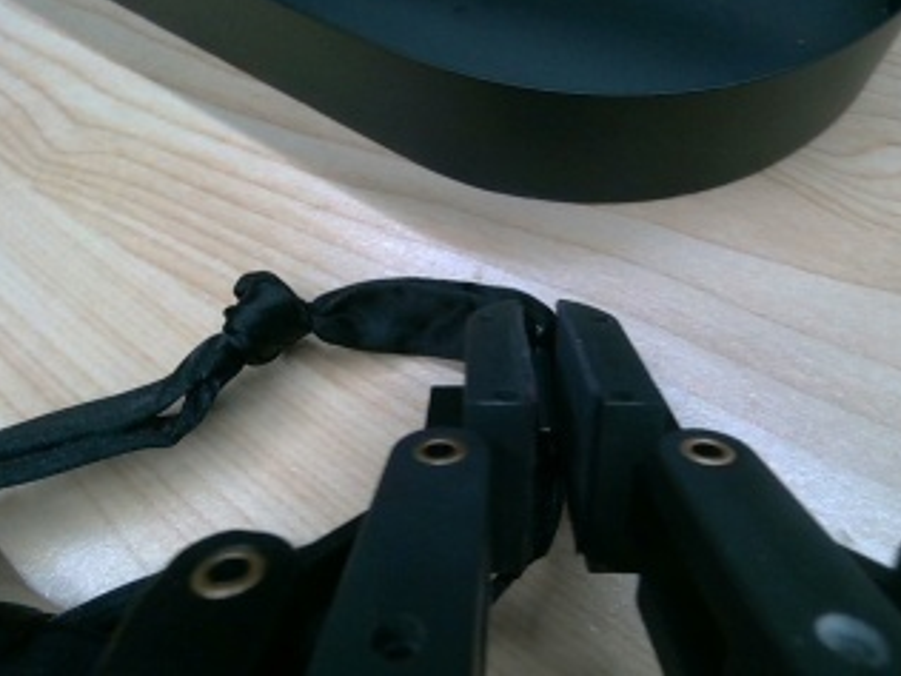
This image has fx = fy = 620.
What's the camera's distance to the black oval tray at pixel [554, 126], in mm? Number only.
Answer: 110
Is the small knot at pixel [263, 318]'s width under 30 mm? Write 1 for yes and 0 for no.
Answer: 1
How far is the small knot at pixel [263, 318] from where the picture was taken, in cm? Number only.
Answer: 9.5
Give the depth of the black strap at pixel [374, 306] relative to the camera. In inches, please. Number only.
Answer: 3.9
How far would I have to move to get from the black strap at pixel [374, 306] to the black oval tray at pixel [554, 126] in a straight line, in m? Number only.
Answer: 0.045
